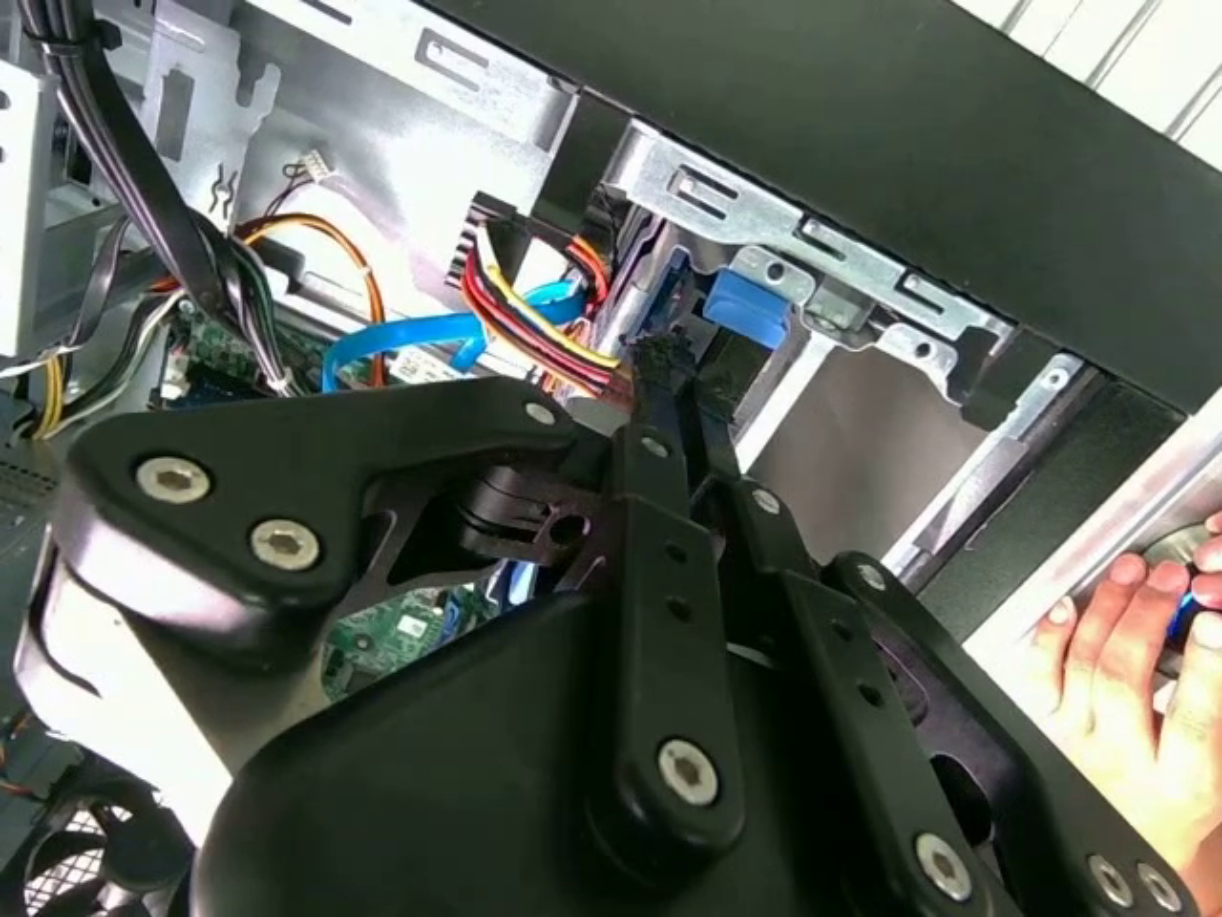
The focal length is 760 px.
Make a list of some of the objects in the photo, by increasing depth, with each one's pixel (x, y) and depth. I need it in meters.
metal drive bracket: [506, 94], 0.125 m
metal drive bracket: [690, 190], 0.131 m
blue plastic latch: [734, 302], 0.149 m
metal drive bracket: [1003, 449], 0.156 m
metal drive bracket: [785, 375], 0.164 m
black cable bundle: [214, 274], 0.204 m
metal drive bracket: [195, 119], 0.231 m
white cable connector: [314, 163], 0.288 m
green circuit board: [209, 344], 0.316 m
black cable bundle: [113, 379], 0.322 m
black cooling fan: [104, 845], 0.331 m
green circuit board: [367, 646], 0.399 m

